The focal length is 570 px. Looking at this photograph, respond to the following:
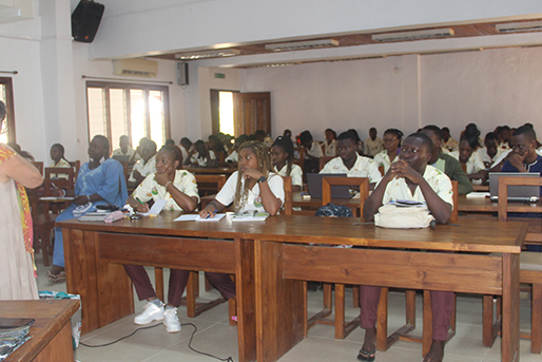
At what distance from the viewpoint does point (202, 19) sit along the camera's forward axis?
853 centimetres

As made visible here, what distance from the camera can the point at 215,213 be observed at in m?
3.76

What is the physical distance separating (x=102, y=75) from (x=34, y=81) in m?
1.43

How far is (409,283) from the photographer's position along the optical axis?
2.76 meters

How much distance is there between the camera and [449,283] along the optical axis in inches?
106

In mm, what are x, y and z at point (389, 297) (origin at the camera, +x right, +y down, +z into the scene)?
(919, 900, 4381)

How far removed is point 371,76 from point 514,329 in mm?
10229

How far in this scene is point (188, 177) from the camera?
4118 mm

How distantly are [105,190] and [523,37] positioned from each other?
7.56 m

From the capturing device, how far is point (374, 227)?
3.01 metres

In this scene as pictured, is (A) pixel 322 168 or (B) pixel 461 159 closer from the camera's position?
(A) pixel 322 168

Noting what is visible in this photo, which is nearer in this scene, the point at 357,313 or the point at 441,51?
the point at 357,313

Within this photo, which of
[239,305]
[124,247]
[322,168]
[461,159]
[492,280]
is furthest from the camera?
[461,159]

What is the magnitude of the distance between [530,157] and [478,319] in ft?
5.26

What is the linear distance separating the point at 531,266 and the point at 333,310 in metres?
1.46

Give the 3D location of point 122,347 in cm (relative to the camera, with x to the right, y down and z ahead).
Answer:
(-90, 102, 343)

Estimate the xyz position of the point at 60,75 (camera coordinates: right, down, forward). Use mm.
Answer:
(-3317, -1661, 8939)

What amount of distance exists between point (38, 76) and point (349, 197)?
6505 mm

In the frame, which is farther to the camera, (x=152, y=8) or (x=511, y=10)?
(x=152, y=8)

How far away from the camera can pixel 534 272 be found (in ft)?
10.1

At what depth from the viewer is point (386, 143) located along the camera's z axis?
547 centimetres

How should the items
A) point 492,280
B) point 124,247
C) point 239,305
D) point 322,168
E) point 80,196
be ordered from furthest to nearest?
point 322,168
point 80,196
point 124,247
point 239,305
point 492,280

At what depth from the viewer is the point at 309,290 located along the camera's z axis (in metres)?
4.70
